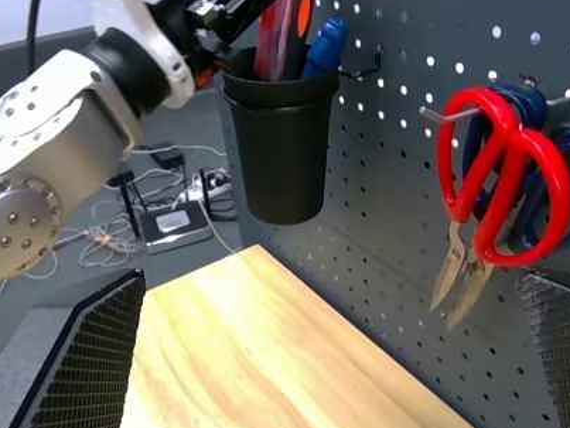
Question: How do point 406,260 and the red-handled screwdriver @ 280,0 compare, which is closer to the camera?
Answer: The red-handled screwdriver @ 280,0

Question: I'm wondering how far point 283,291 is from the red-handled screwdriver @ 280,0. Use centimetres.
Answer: Roughly 33.8 centimetres

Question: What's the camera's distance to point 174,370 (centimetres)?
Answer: Roughly 53.2 centimetres

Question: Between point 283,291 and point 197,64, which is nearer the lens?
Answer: Point 197,64

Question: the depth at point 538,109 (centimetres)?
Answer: Roughly 25.9 centimetres

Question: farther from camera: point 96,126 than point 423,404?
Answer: No

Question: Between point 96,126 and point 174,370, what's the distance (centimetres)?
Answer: Roughly 32.0 centimetres

